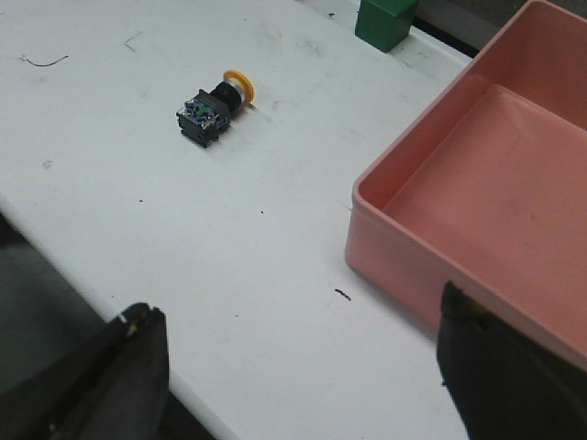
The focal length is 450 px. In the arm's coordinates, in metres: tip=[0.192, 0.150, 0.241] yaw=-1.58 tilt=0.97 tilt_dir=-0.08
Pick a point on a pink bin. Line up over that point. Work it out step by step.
Pink bin: pixel (473, 201)
Where the gripper would land: below the picture
Error right in the picture ≈ 0.184 m
Error up in the picture ≈ 0.204 m
Picture right, in the arm's axes = (cos(yaw), sin(yaw)) = (cos(-1.58), sin(-1.58)) = (-0.009, -1.000)
Picture up, in the arm's axes = (-sin(yaw), cos(yaw)) = (1.000, -0.009)
Move = error right × picture right + error up × picture up = 0.184 × (-0.009, -1.000) + 0.204 × (1.000, -0.009) = (0.202, -0.186) m
Target = tip + move = (0.192, 0.150) + (0.202, -0.186) = (0.394, -0.036) m
Length of the move = √(0.202² + (-0.186)²) = 0.275 m
Lined up to begin with (within 0.02 m)? 0.275 ≥ 0.02, so no
